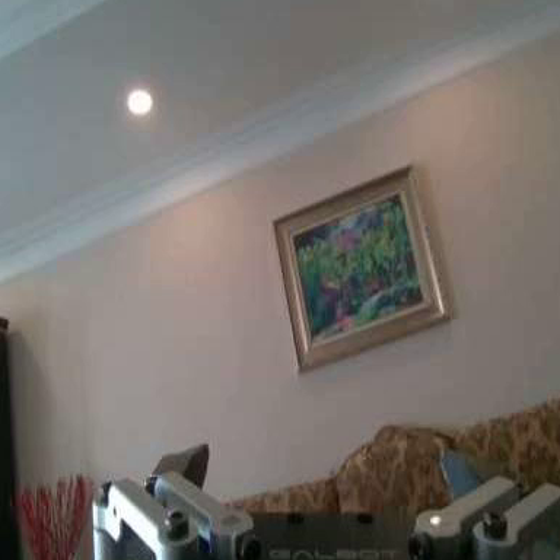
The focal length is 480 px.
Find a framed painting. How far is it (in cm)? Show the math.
Position in the image: (360, 266)
Opposite edges: (286, 291), (431, 243)
Apparent size = √((431 − 286)² + (291 − 243)²) = 153 px
True size ≈ 79.1 cm
Distance from the camera = focal length × true size / apparent size = 480 × 79.1 / 153 = 248.2 cm
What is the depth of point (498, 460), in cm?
194.1
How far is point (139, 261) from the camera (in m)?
2.88
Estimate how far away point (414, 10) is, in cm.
242.0
